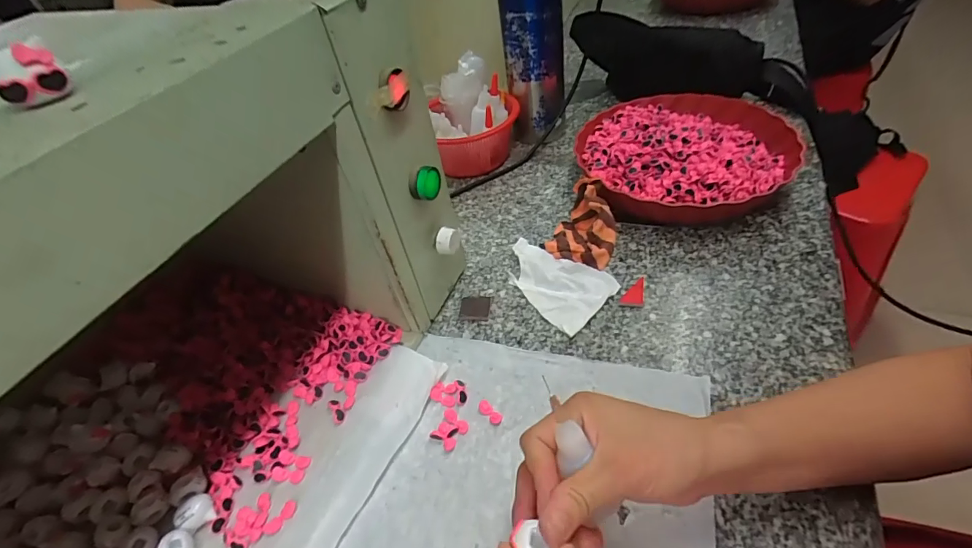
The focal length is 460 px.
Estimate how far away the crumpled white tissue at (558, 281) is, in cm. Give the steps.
Opposite edges: (513, 245), (602, 306)
True span ≈ 11.2 cm
Span in the image = √((602 - 513)² + (306 - 245)²) = 108 px
Distance from the camera = focal length × true span / span in the image = 460 × 11.2 / 108 = 47.7 cm
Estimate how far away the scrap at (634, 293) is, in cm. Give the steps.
Opposite edges: (639, 276), (639, 307)
True span ≈ 3.0 cm
Span in the image = 307 - 276 = 31 px
Distance from the camera = focal length × true span / span in the image = 460 × 3.0 / 31 = 44.5 cm
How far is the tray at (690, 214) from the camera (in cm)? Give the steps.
Opposite edges: (574, 155), (804, 155)
True span ≈ 28.1 cm
Span in the image = 804 - 574 = 230 px
Distance from the camera = focal length × true span / span in the image = 460 × 28.1 / 230 = 56.2 cm
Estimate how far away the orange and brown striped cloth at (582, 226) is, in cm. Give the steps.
Opposite edges: (597, 179), (556, 258)
True span ≈ 9.7 cm
Span in the image = √((597 - 556)² + (258 - 179)²) = 89 px
Distance from the camera = focal length × true span / span in the image = 460 × 9.7 / 89 = 50.1 cm
